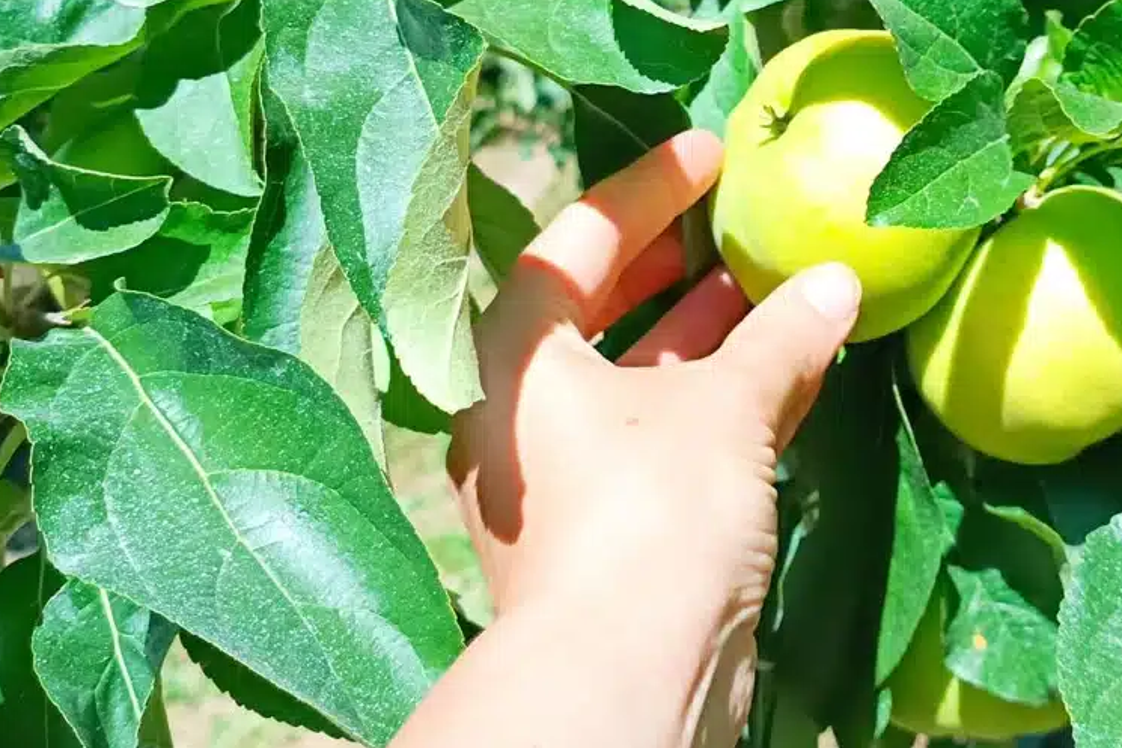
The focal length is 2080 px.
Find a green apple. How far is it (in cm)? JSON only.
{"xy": [830, 181], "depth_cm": 46.9}
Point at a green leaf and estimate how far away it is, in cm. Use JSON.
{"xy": [380, 139], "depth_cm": 41.4}
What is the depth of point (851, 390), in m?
0.532
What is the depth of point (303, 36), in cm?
41.9
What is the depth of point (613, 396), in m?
0.477
